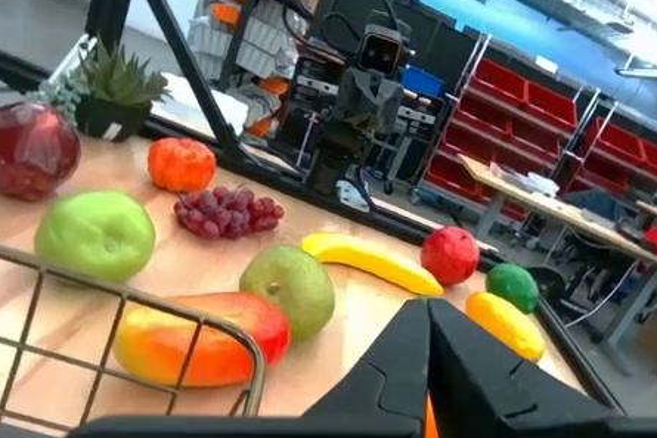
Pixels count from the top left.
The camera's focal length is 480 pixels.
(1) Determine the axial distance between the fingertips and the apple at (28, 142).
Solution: 30.9 centimetres
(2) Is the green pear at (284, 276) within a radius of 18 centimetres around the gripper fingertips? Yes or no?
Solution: no
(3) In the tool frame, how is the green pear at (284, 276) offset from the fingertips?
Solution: 8.3 centimetres to the left, 10.5 centimetres down and 24.2 centimetres forward
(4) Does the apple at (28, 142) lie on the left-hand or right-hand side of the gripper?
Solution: left
